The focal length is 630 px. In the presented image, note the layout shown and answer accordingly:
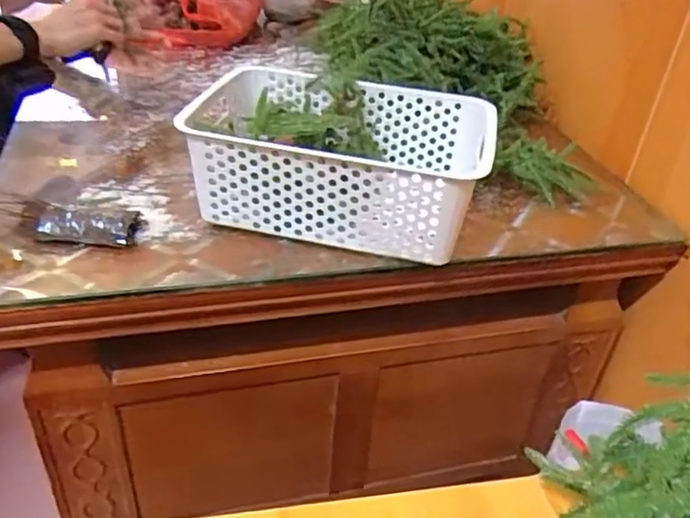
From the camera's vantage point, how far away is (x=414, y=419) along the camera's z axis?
877 mm

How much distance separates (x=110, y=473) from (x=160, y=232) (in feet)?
1.065

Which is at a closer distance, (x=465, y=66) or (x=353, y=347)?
(x=353, y=347)

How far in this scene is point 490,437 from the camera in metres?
0.882

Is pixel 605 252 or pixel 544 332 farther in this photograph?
pixel 544 332

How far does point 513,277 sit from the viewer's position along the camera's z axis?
70.7 cm

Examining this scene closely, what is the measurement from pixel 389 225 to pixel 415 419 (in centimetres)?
36.5

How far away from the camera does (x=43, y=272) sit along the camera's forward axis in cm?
60.5

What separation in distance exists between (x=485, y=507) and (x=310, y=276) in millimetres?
273

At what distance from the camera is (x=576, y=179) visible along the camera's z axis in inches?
32.62

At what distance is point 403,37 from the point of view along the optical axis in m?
0.959

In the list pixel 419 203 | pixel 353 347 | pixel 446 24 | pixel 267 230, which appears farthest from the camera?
pixel 446 24

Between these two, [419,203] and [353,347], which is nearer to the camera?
[419,203]

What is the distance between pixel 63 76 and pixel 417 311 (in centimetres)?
71.2

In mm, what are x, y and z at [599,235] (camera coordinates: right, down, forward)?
(291, -26, 715)

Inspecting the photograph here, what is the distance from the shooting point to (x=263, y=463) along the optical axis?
84.8cm

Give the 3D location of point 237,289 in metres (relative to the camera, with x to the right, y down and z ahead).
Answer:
(-0.106, 0.030, 0.616)

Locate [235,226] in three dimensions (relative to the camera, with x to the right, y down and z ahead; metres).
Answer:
(-0.119, -0.035, 0.676)

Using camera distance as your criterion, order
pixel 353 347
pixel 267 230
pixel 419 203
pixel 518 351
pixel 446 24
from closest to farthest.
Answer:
pixel 419 203 < pixel 267 230 < pixel 353 347 < pixel 518 351 < pixel 446 24

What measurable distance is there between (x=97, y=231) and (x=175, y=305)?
0.375 feet

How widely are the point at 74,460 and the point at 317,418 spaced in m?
0.295

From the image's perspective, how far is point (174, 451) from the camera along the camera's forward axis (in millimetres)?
777

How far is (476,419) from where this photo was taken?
87.3cm
